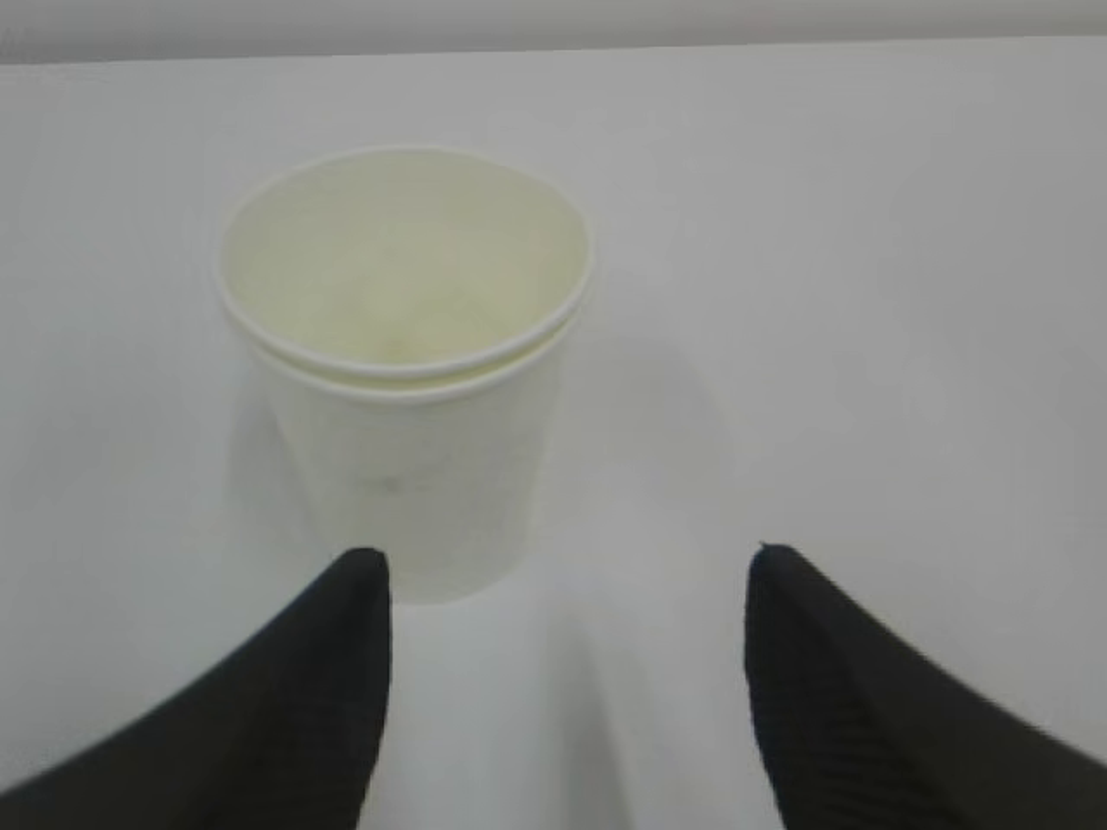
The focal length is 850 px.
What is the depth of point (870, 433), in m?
0.251
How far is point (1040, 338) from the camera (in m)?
0.289
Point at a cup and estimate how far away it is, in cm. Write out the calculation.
Location: (405, 284)
Opposite edges: (335, 550), (434, 148)
Apparent size = √((434 - 335)² + (550 - 148)²) = 414 px
Actual size ≈ 9.3 cm
Distance from the camera = focal length × actual size / apparent size = 850 × 9.3 / 414 = 19.1 cm
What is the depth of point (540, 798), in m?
0.170
